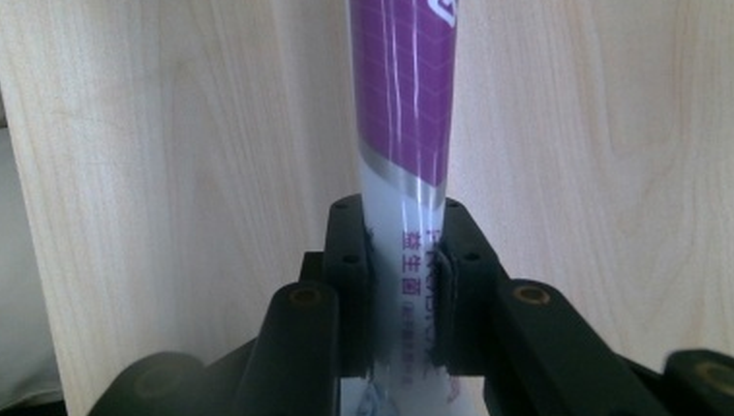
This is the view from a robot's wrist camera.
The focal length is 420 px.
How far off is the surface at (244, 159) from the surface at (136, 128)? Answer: ~1.7 in
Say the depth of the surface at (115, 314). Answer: ~6.5 in
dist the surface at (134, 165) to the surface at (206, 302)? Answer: ~2.4 in
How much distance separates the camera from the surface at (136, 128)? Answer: ~6.3 in
